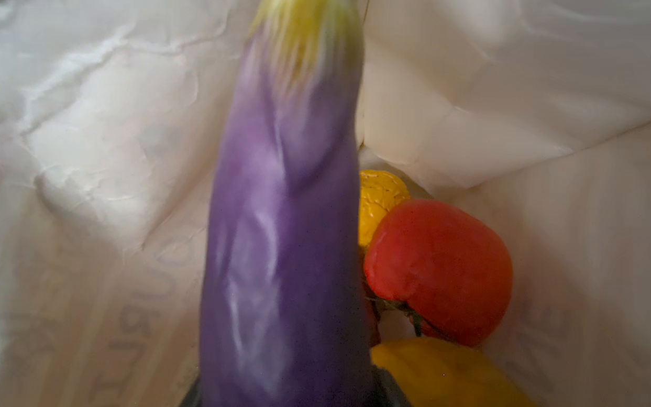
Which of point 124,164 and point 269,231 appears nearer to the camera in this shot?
point 269,231

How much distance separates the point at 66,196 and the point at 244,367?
9.4 centimetres

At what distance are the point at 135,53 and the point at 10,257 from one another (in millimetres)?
74

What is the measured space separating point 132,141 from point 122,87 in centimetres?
2.0

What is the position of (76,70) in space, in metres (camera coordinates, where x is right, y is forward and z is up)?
(-0.065, 0.084, 0.032)

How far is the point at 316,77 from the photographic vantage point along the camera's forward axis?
0.06 metres

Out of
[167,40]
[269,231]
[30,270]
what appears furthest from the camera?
[30,270]

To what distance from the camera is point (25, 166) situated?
0.10 m

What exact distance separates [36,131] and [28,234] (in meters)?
0.04

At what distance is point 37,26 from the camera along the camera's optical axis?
0.236ft

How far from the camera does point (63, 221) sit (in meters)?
0.12

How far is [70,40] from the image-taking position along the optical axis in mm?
78

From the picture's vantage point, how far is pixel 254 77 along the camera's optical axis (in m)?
0.06

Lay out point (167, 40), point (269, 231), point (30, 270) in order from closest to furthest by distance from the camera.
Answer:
point (269, 231)
point (167, 40)
point (30, 270)

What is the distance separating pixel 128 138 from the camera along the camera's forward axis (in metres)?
0.11

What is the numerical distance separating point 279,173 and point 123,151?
0.251 ft

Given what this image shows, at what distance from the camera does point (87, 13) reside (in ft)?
0.24

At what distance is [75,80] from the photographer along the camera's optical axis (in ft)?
0.28

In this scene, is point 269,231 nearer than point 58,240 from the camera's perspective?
Yes

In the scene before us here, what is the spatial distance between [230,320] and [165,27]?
2.76 inches

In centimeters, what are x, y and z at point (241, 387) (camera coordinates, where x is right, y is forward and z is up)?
(-1.6, 6.5, -3.1)

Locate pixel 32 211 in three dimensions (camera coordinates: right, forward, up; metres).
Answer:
(-0.096, 0.106, -0.003)
